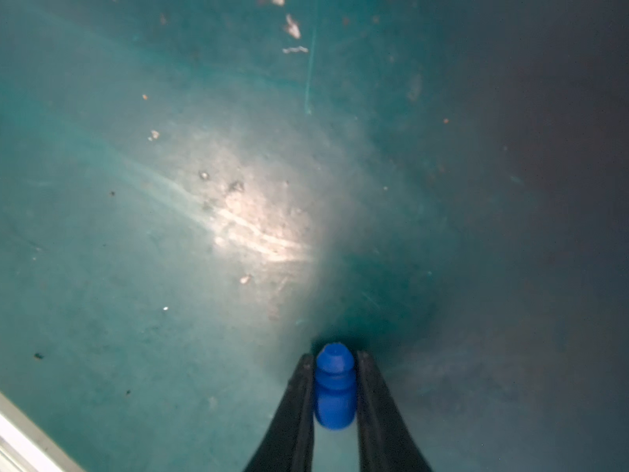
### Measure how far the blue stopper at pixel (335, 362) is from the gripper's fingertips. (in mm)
14 mm

